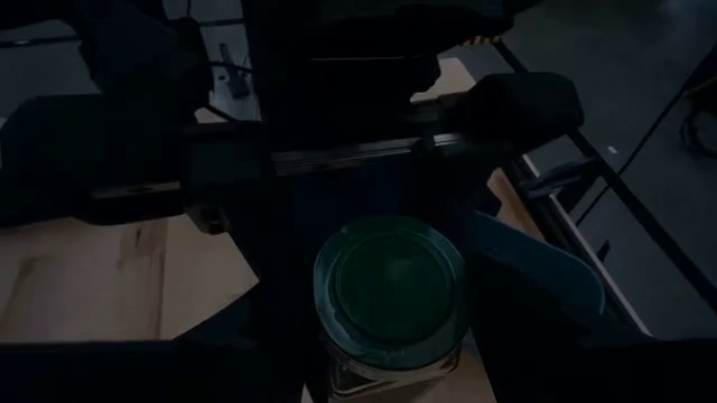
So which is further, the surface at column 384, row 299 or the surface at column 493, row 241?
The surface at column 493, row 241

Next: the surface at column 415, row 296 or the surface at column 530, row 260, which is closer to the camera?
The surface at column 415, row 296

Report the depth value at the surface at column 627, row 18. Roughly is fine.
229 cm

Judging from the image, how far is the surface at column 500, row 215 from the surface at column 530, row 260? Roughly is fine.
7 cm

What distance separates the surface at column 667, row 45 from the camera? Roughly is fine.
210 cm

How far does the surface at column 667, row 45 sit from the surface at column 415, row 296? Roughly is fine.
283 cm

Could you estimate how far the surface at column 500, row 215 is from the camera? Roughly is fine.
39 cm

